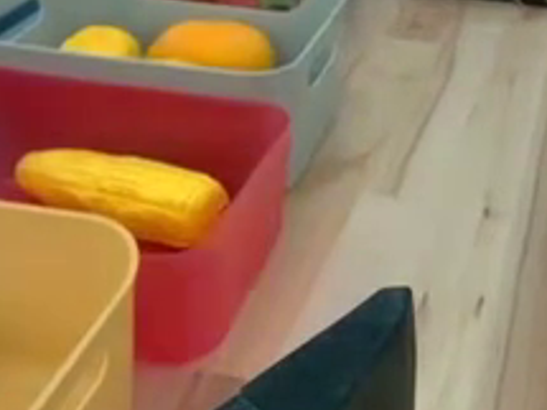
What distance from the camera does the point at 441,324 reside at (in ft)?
1.254

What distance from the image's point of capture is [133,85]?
445mm

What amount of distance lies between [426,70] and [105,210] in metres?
0.270

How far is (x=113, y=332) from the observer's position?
0.298 metres

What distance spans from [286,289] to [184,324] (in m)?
0.068

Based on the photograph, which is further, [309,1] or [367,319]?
[309,1]

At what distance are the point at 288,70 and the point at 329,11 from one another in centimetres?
11.5

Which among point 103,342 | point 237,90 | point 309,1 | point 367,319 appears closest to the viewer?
point 367,319

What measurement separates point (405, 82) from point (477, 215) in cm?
16.4

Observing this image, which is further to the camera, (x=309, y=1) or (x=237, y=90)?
(x=309, y=1)

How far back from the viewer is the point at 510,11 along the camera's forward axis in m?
0.684

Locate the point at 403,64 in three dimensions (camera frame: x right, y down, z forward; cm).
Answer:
(9.6, -10.4, 60.7)

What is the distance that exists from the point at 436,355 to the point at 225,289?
0.318 feet

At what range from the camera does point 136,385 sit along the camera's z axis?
1.210ft

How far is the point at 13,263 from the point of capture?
1.147ft

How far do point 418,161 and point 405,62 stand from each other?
13.5cm

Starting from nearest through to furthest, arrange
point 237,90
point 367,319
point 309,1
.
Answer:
point 367,319 < point 237,90 < point 309,1

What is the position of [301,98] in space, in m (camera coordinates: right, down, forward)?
(0.016, -0.058, 0.454)

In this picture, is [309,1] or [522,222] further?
[309,1]

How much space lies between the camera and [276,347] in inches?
14.96

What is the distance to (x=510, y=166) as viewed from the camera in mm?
487

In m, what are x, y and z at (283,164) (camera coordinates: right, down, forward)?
(0.007, -0.020, 0.416)

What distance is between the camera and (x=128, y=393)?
0.331 metres
